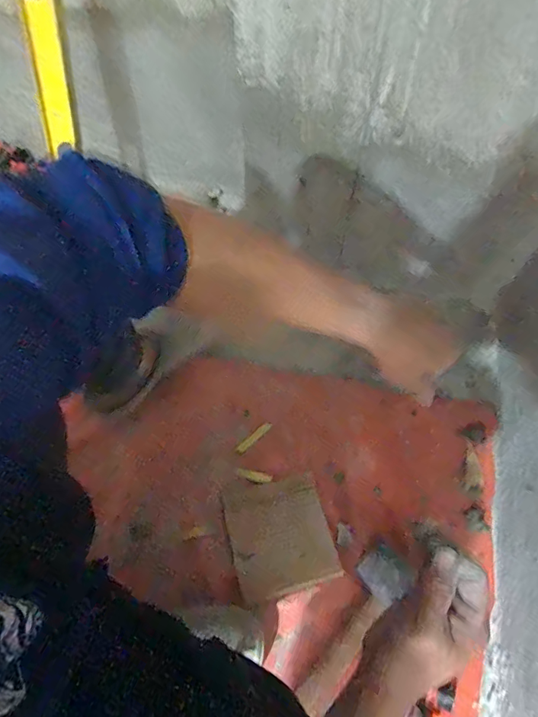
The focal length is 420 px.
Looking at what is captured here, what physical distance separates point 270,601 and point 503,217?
66.1cm

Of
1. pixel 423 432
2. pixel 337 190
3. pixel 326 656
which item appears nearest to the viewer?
pixel 326 656

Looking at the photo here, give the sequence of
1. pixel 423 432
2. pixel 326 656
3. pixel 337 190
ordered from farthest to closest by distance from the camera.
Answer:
pixel 423 432 > pixel 337 190 > pixel 326 656

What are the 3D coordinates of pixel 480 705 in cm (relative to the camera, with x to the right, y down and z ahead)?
(27.1, 44.4, 54.3)

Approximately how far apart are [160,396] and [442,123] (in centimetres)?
55.9

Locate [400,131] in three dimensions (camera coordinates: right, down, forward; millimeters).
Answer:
(174, -300, 560)

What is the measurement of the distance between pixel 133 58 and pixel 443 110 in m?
0.55

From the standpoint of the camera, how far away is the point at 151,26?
690 mm

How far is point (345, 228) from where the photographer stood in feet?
2.38

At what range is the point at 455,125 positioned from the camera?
54.2 cm

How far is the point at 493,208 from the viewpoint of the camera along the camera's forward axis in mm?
632

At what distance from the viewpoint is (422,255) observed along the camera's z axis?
73.9 centimetres

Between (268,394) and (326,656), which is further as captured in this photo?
(268,394)

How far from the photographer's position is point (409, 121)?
548 millimetres

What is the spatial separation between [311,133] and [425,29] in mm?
178

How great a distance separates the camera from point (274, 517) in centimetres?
64.4

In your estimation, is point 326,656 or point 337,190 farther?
point 337,190

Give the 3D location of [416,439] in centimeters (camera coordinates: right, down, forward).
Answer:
(25.3, 14.0, 72.7)

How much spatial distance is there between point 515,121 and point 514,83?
1.90 inches

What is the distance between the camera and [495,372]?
0.73m

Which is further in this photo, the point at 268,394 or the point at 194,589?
the point at 268,394

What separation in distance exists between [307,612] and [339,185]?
61.7 centimetres

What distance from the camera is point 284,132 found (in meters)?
0.60
